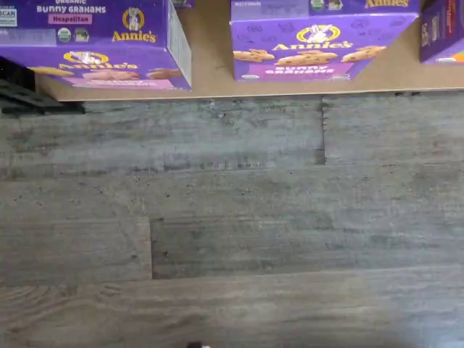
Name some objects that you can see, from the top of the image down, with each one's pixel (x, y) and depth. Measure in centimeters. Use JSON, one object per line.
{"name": "purple cracker box", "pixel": [442, 28], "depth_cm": 46.0}
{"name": "purple cracker box", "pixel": [273, 40], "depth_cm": 36.0}
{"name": "purple cracker box", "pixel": [120, 44], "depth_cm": 32.0}
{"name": "brown cardboard sheet", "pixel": [399, 68], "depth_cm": 51.9}

